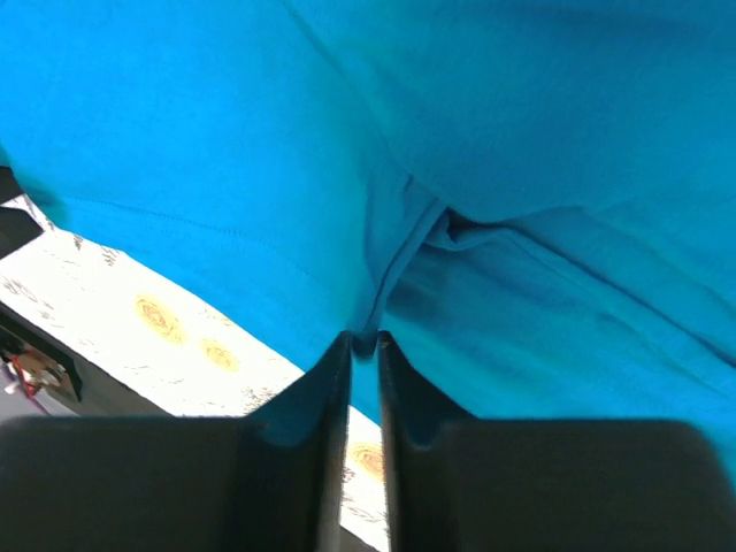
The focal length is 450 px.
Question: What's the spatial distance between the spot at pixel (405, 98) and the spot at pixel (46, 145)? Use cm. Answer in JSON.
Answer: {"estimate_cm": 14.5}

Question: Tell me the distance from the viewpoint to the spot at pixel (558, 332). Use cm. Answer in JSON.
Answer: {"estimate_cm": 13.5}

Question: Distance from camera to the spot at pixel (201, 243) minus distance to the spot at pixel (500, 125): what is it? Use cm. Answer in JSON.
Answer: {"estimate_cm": 7.2}

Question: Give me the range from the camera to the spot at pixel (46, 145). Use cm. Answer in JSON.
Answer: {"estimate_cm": 17.2}

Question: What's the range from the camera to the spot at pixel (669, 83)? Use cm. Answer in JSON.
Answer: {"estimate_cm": 9.1}

